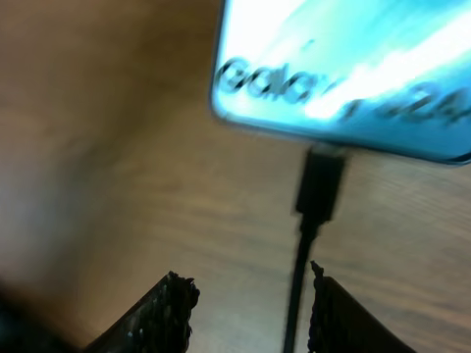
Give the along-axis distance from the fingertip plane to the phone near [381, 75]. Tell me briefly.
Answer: Around 0.010 m to go.
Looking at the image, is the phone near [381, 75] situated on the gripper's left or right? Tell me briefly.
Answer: Looks like right.
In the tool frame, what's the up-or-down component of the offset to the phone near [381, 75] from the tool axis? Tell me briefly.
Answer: Target offset 0.061 m up.
